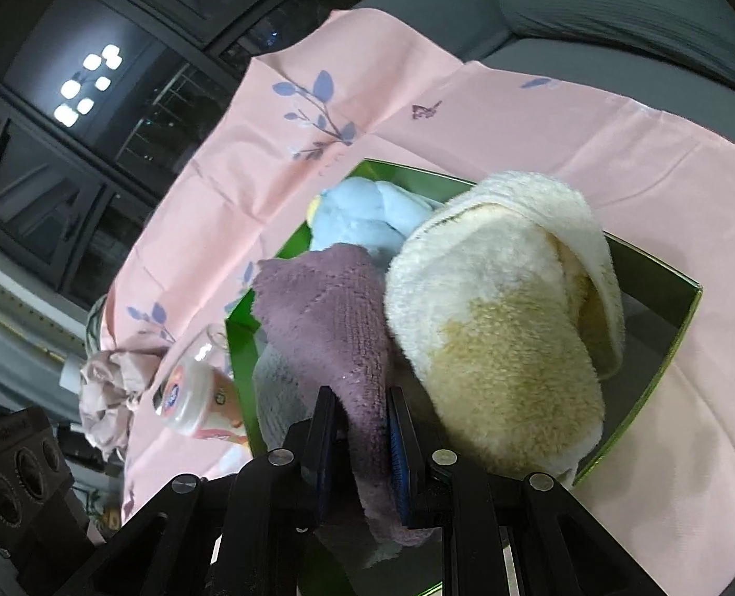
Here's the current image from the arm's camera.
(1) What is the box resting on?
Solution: A pink cloth with a leafy print
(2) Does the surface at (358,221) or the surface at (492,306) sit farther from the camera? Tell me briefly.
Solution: Looks like the surface at (358,221).
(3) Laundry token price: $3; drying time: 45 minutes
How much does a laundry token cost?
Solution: $3
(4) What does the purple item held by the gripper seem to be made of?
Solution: Soft, textured fabric
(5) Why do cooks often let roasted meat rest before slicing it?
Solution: Resting helps the meat hold on to its juices when it's cut.
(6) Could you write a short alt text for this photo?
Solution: A robot gripper grasps a purple cloth in a green-edged box that also holds other soft items.
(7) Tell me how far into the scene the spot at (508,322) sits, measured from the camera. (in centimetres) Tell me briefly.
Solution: About 9.1 centimeters from the camera.
